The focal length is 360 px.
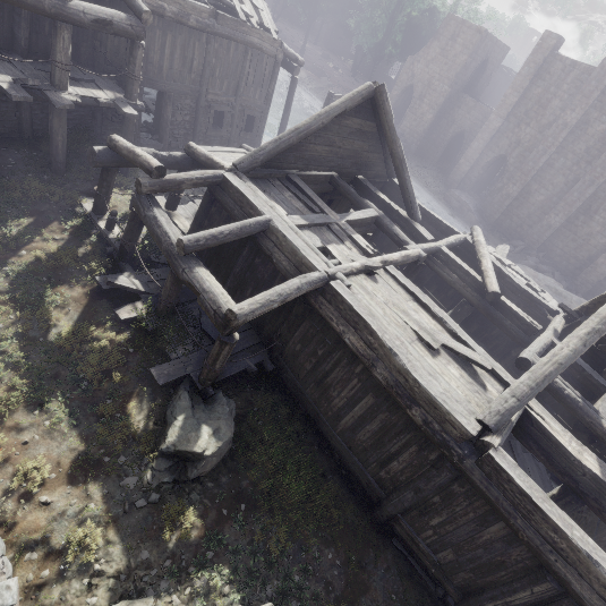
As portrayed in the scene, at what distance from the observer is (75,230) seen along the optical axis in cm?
1084

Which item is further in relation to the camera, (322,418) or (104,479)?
(322,418)

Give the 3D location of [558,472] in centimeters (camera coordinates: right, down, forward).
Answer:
(577, 384, 795)

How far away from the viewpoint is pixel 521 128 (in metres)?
30.3

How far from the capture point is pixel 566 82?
1090 inches

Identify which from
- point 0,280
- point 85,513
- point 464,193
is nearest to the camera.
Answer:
point 85,513

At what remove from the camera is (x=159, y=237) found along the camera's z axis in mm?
8772

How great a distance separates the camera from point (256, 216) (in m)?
9.69

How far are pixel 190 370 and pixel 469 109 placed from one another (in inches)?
1436

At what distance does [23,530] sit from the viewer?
597cm

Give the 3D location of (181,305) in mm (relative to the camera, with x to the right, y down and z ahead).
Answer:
(-3411, 86, 10256)

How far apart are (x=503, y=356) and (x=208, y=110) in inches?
697

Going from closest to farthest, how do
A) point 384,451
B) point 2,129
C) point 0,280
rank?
point 384,451 → point 0,280 → point 2,129

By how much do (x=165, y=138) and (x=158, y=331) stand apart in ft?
38.2

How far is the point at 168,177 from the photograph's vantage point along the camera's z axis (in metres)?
9.36

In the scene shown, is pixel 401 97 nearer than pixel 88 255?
No

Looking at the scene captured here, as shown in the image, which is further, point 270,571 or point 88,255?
point 88,255

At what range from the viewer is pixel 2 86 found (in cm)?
970

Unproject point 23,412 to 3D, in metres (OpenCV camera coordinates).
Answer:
(-5.58, 2.20, 7.20)

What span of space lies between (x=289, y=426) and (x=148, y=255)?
654 cm

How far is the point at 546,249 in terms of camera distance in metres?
30.2

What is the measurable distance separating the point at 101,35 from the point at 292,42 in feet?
143

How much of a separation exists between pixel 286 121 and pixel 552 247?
77.5 ft
